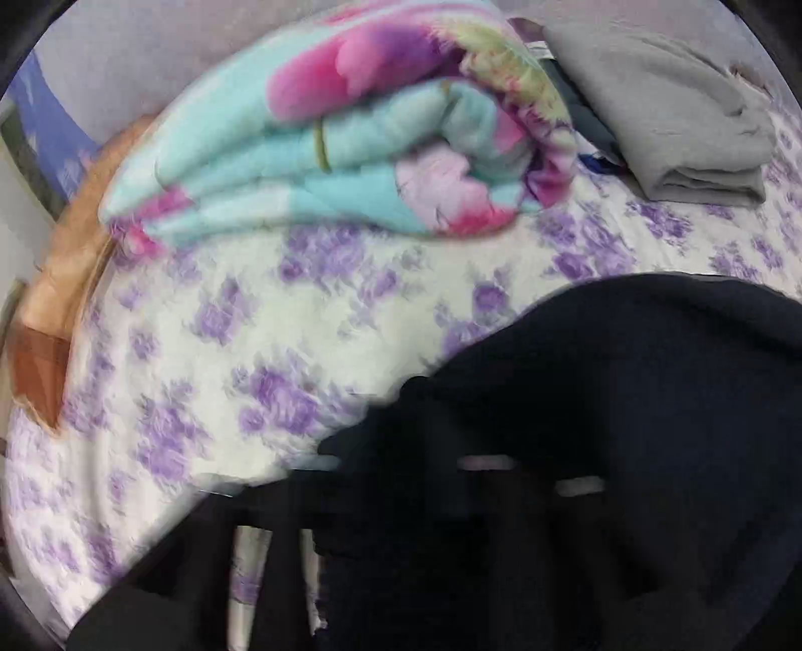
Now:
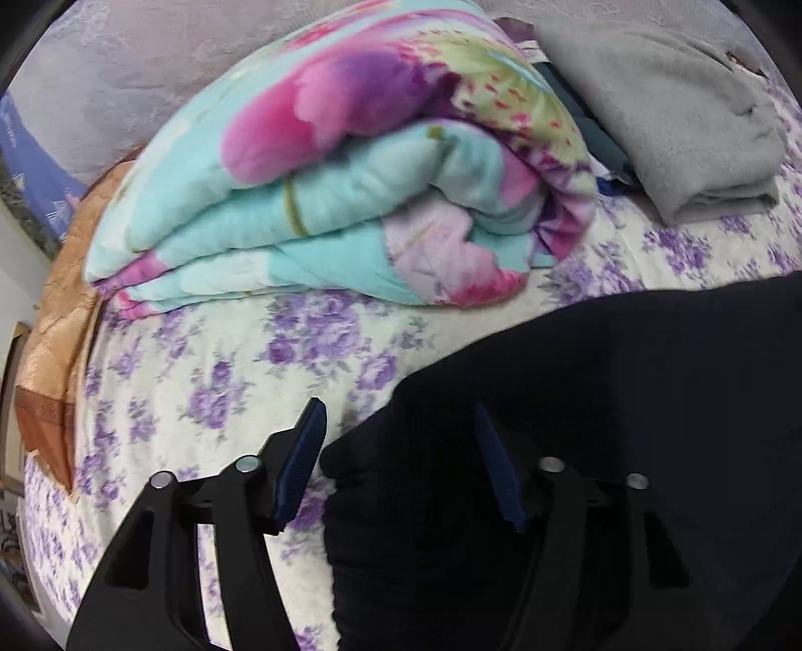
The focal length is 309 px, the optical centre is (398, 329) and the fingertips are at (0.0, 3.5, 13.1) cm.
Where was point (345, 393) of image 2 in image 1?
[347, 302]
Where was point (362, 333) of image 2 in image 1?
[366, 254]
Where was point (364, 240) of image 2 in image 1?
[378, 176]
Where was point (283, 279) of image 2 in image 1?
[301, 208]
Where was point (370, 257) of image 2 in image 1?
[382, 189]
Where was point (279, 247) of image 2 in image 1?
[302, 180]
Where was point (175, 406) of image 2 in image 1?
[179, 325]
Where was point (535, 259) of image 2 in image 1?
[523, 204]
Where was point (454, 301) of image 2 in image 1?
[452, 228]
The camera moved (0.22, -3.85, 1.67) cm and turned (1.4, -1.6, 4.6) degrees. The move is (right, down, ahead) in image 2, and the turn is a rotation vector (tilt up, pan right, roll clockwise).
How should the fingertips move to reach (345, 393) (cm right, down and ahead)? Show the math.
In image 1: (347, 302)
Lens distortion: small
Corrected for the turn = (347, 302) rotated by (-1.4, 1.6, -4.6) degrees = (354, 313)
Shift in y = 313 - 393 = -80 px
Pixels from centre = 313 - 329 = -16 px
Depth = (focal length * move down - pixels from centre * move ahead) / shift = (309 * (-3.85) - (-16) * 1.67) / (-80) = (-1189.65 - (-26.72)) / (-80) = -1162.93 / (-80) = 14.5 cm
Right of the camera = (x - centre x) * depth / focal length = (345 - 398) * 14.5 / 309 = -2.5 cm
Down from the camera = (y - centre y) * depth / focal length = (393 - 329) * 14.5 / 309 = 3.0 cm
Offset = (right, down, depth) - fingertips = (-2.5, 3.0, 14.5) - (0.0, 3.5, 13.1) = (-2.5, -0.5, 1.4) cm
Between the fingers? no
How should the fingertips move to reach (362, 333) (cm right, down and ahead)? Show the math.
In image 1: (366, 254)
Lens distortion: small
Corrected for the turn = (366, 254) rotated by (-1.4, 1.6, -4.6) degrees = (369, 265)
Shift in y = 265 - 333 = -68 px
Pixels from centre = 265 - 329 = -64 px
Depth = (focal length * move down - pixels from centre * move ahead) / shift = (309 * (-3.85) - (-64) * 1.67) / (-68) = (-1189.65 - (-106.88)) / (-68) = -1082.77 / (-68) = 15.9 cm
Right of the camera = (x - centre x) * depth / focal length = (362 - 398) * 15.9 / 309 = -1.9 cm
Down from the camera = (y - centre y) * depth / focal length = (333 - 329) * 15.9 / 309 = 0.2 cm
Offset = (right, down, depth) - fingertips = (-1.9, 0.2, 15.9) - (0.0, 3.5, 13.1) = (-1.9, -3.3, 2.8) cm
Between the fingers? no
